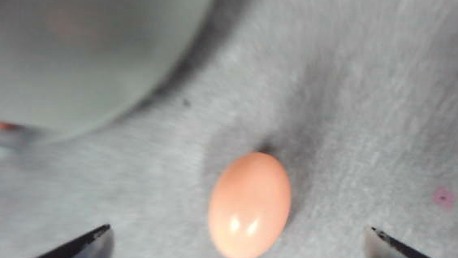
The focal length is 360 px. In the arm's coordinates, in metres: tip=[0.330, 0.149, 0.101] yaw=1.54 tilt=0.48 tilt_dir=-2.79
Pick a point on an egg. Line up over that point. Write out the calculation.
Egg: pixel (250, 201)
Where the gripper would land: (265, 222)
Gap right in the picture ~ -0.008 m
Gap up in the picture ~ 0.011 m
Picture right, in the arm's axes = (cos(yaw), sin(yaw)) = (cos(1.54), sin(1.54)) = (0.031, 1.000)
Picture up, in the arm's axes = (-sin(yaw), cos(yaw)) = (-1.000, 0.031)
Move = gap right * picture right + gap up * picture up = -0.008 * (0.031, 1.000) + 0.011 * (-1.000, 0.031) = (-0.011, -0.008) m
New position = tip + move = (0.330, 0.149) + (-0.011, -0.008) = (0.319, 0.141) m
Length of the move = sqrt((-0.011)**2 + (-0.008)**2) = 0.014 m
Already lined up (within 0.02 m)? 0.014 < 0.02, so yes
